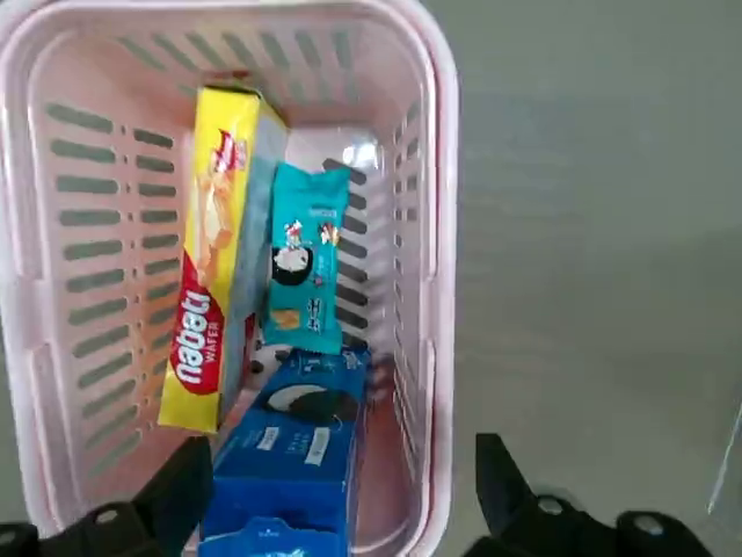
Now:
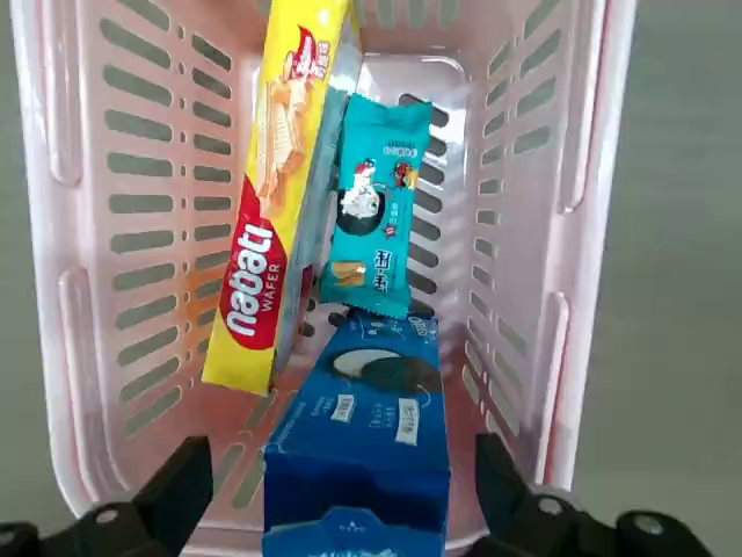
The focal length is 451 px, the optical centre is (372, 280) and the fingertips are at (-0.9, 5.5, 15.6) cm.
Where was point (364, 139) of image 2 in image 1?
[291, 203]
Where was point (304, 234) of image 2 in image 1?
[240, 293]
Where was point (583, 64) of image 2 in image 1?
[428, 172]
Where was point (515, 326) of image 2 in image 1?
[411, 363]
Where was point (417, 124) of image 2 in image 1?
[337, 188]
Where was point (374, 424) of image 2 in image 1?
[290, 450]
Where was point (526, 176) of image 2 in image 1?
[412, 242]
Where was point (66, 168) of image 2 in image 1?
[28, 265]
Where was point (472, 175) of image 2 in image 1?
[390, 226]
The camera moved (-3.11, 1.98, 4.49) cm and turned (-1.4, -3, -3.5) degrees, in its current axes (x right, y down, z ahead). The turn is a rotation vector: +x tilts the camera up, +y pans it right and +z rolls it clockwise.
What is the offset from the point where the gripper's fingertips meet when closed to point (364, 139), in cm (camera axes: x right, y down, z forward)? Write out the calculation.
In image 1: (291, 203)
Lens distortion: small
Without the rotation = (291, 203) rotated by (1.4, 3, 3.5) degrees = (320, 188)
Disparity in y = 188 - 139 = 49 px
Pixels from centre = 188 - 280 = -92 px
Depth = (focal length * move down - pixels from centre * move ahead) / disparity = (451 * 1.98 - (-92) * 4.49) / 49 = (892.98 - (-413.08)) / 49 = 1306.06 / 49 = 26.7 cm
Right of the camera = (x - centre x) * depth / focal length = (364 - 372) * 26.7 / 451 = -0.5 cm
Down from the camera = (y - centre y) * depth / focal length = (139 - 280) * 26.7 / 451 = -8.3 cm
Offset = (right, down, depth) - fingertips = (-0.5, -8.3, 26.7) - (-0.9, 5.5, 15.6) = (0.4, -13.8, 11.1) cm
Would closing now pinch that exact spot? no
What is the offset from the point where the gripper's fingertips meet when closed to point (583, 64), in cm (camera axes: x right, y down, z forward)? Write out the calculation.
In image 1: (428, 172)
Lens distortion: small
Without the rotation = (428, 172) rotated by (1.4, 3, 3.5) degrees = (460, 164)
Disparity in x = 460 - 583 = -123 px
Pixels from centre = 460 - 372 = 88 px
Depth = (focal length * move right - pixels from centre * move ahead) / disparity = (451 * (-3.11) - 88 * 4.49) / (-123) = (-1402.61 - 395.12) / (-123) = -1797.73 / (-123) = 14.6 cm
Right of the camera = (x - centre x) * depth / focal length = (583 - 372) * 14.6 / 451 = 6.8 cm
Down from the camera = (y - centre y) * depth / focal length = (64 - 280) * 14.6 / 451 = -7.0 cm
Offset = (right, down, depth) - fingertips = (6.8, -7.0, 14.6) - (-0.9, 5.5, 15.6) = (7.7, -12.5, -1.0) cm
Would closing now pinch that exact spot? no
